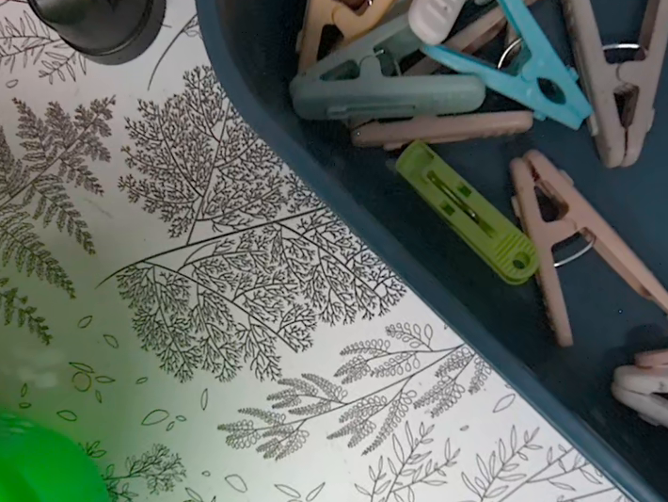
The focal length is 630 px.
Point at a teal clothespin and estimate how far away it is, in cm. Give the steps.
Pixel: (354, 89)
Opposite edges: (382, 23), (390, 117)
Size in pixels = sqrt((390 - 382)^2 + (117 - 23)^2) = 94 px
Actual size ≈ 2.8 cm
Distance from the camera = focal length * actual size / size in pixels = 630 * 2.8 / 94 = 18.8 cm
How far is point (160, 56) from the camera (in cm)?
23.3
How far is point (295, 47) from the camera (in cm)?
21.0
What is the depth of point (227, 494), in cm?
24.0
